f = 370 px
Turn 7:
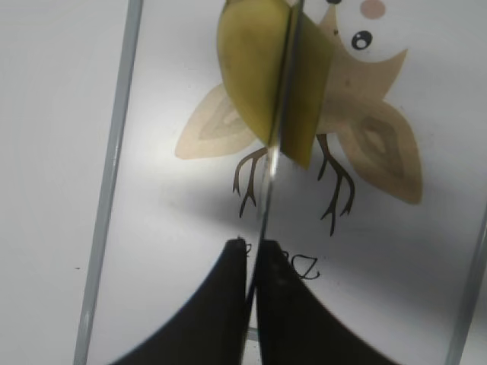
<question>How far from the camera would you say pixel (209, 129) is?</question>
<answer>It's 20.4 cm away.</answer>
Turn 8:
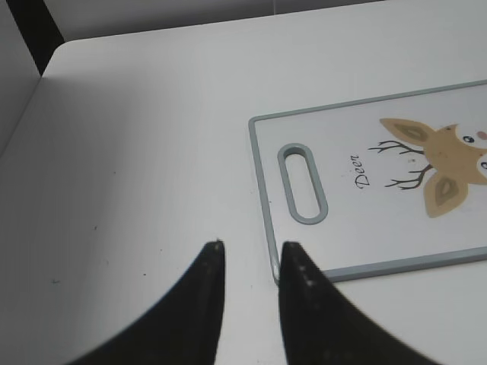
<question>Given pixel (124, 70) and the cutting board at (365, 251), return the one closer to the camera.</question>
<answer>It's the cutting board at (365, 251).</answer>
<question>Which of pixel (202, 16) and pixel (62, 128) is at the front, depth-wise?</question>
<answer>Pixel (62, 128) is the nearer one.</answer>
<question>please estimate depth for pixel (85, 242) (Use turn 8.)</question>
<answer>That's 38.9 cm.</answer>
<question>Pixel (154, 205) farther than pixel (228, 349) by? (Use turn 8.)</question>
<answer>About 9.8 cm.</answer>
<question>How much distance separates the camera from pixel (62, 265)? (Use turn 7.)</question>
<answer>Roughly 22.4 cm.</answer>
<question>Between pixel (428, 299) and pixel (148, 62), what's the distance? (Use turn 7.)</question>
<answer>20.4 cm or so.</answer>
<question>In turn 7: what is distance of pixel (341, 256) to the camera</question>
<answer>Estimated at 21.3 cm.</answer>
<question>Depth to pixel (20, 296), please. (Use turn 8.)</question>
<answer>It's roughly 35.7 cm from the lens.</answer>
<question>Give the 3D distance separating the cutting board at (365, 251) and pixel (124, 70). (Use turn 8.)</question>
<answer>Straight line: 44.0 cm.</answer>
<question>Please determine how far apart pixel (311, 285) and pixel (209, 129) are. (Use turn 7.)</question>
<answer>The distance is about 10.7 cm.</answer>
